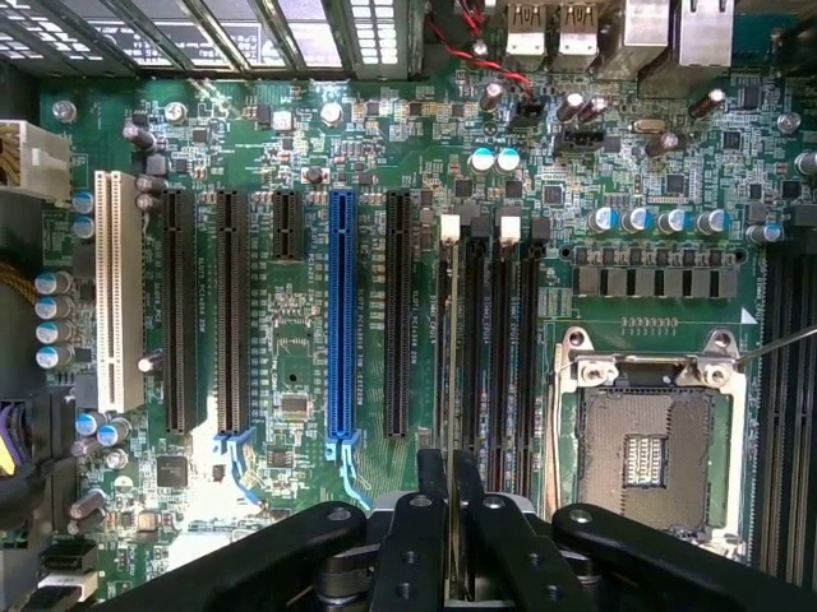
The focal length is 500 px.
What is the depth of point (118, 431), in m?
0.19
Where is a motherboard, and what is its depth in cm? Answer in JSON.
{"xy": [350, 277], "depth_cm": 18.0}
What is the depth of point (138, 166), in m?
0.19
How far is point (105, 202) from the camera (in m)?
0.17
